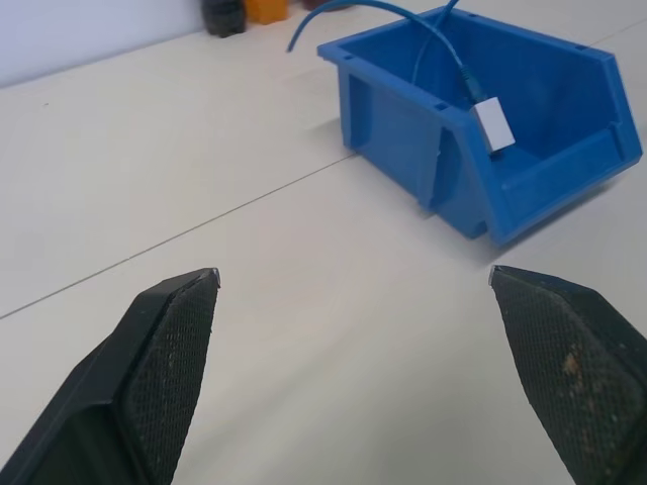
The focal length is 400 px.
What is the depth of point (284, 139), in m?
0.334
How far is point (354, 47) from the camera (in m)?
0.285
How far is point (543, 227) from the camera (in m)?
0.247
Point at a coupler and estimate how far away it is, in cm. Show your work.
Location: (494, 123)
Edges: (484, 101), (503, 148)
Size in the image = sqrt((503 - 484)^2 + (148 - 101)^2) = 51 px
Real size: about 3.6 cm
Distance = focal length * real size / size in the image = 400 * 3.6 / 51 = 28.2 cm
